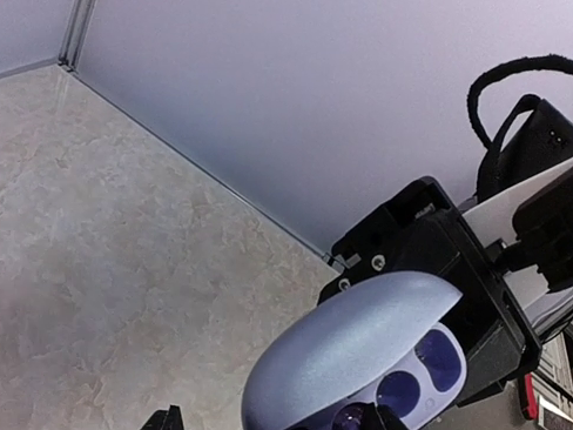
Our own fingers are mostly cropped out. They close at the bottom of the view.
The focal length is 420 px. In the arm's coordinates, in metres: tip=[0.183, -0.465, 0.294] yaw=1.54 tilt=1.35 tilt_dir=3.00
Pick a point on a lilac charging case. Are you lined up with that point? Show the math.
Lilac charging case: pixel (375, 344)
Where the gripper would land, going straight down: (270, 426)
Offset right in the image ≈ 0.007 m
Offset up in the image ≈ 0.005 m
Image right, in the arm's axes = (cos(yaw), sin(yaw)) = (cos(1.54), sin(1.54)) = (0.031, 1.000)
Image up, in the arm's axes = (-sin(yaw), cos(yaw)) = (-1.000, 0.031)
Move = offset right × image right + offset up × image up = 0.007 × (0.031, 1.000) + 0.005 × (-1.000, 0.031) = (-0.005, 0.007) m
Target = tip + move = (0.183, -0.465) + (-0.005, 0.007) = (0.178, -0.458) m
Length of the move = √((-0.005)² + 0.007²) = 0.009 m
Lined up (within 0.02 m)? 0.009 < 0.02, so yes
